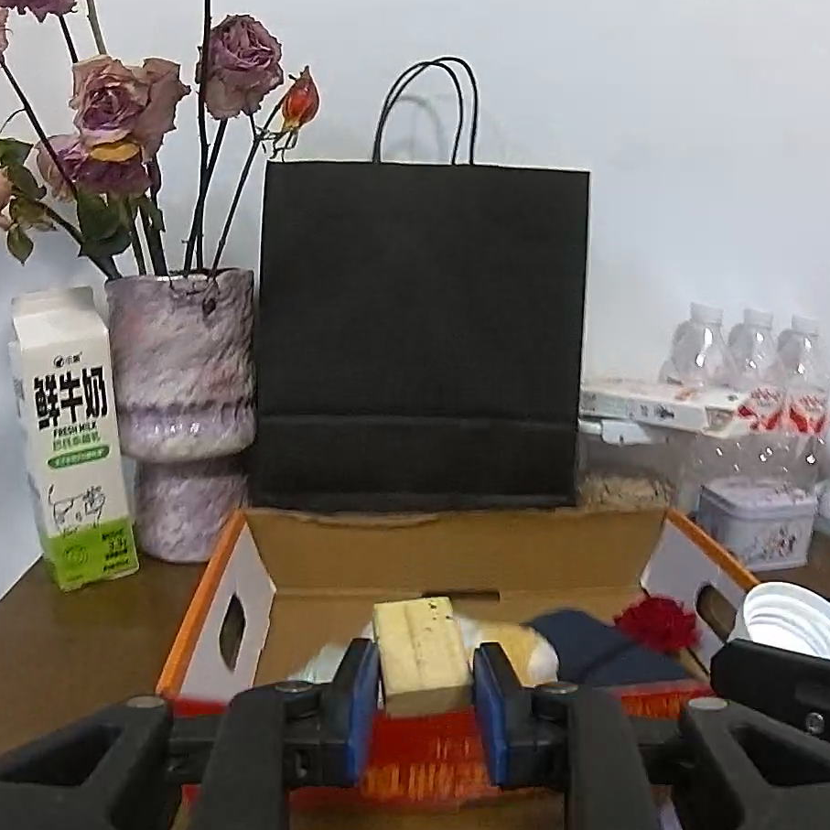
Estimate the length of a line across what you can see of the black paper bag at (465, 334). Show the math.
Actual span ≈ 25.6 cm
Endpoints: (257, 324), (582, 340)
Apparent span = √((582 - 257)² + (340 - 324)²) = 325 px
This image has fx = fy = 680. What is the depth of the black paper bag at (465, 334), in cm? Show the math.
Depth = focal length · actual span / apparent span = 680 · 25.6 / 325 = 53.6 cm
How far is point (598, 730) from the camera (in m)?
0.089
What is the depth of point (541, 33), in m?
0.544
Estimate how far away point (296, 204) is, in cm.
48.8
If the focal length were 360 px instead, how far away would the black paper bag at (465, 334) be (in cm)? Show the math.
Depth = focal length · actual span / apparent span = 360 · 25.6 / 325 = 28.4 cm
